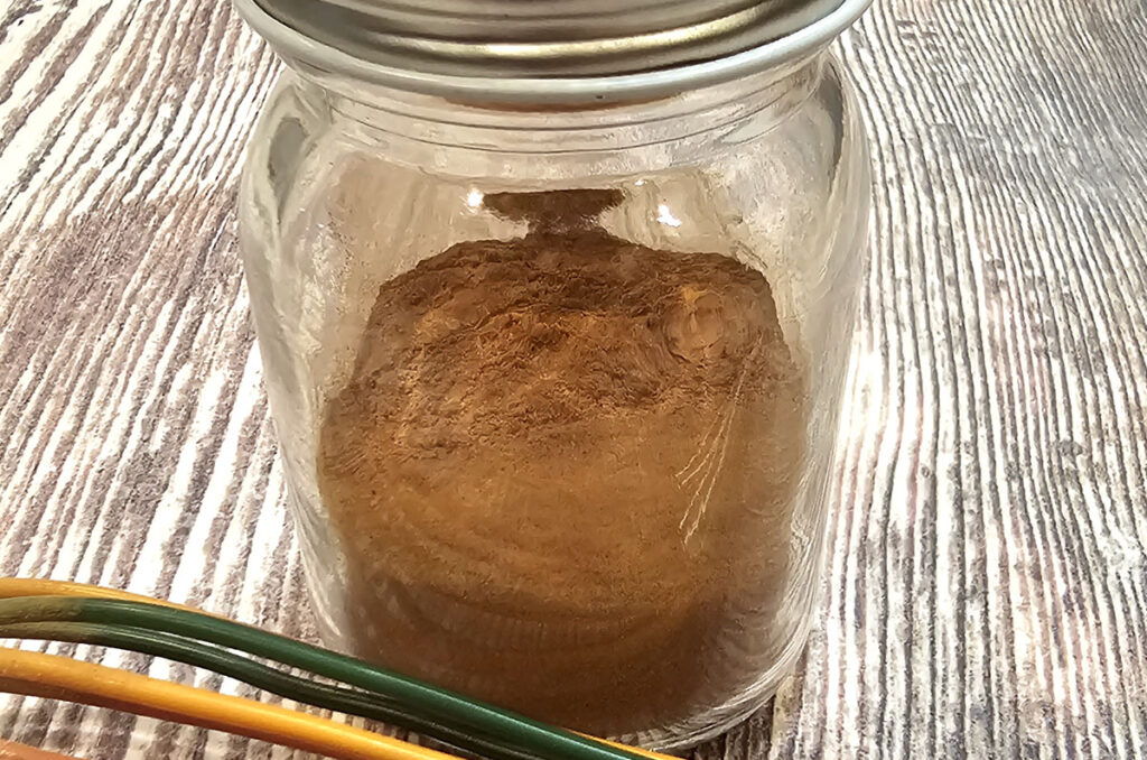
The jar neck @ column 566, row 122, length end to end?
(1) 5 cm
(2) 2 cm
(3) 3 cm
(4) 9 cm
1
Any idea how wide the jar body @ column 562, row 381 is?
(1) 3 cm
(2) 7 cm
(3) 4 cm
(4) 11 cm
2
How far is the jar neck @ column 566, row 122 away from the jar body @ column 562, row 381?
(1) 5 cm
(2) 3 cm
2
